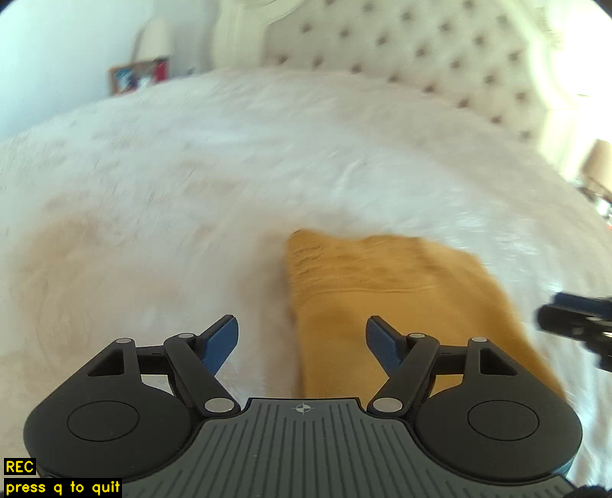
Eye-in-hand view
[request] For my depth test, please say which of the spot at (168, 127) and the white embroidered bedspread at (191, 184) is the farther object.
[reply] the spot at (168, 127)
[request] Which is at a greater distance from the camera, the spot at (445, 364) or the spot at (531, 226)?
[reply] the spot at (531, 226)
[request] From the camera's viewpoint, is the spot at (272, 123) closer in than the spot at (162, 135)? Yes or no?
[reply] no
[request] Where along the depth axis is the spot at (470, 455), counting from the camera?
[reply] about 40 mm
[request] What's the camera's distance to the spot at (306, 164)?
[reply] about 415 mm
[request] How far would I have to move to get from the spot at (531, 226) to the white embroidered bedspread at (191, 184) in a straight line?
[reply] about 588 mm
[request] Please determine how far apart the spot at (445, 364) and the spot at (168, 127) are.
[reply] about 566 mm
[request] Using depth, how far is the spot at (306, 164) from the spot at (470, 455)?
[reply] about 418 mm
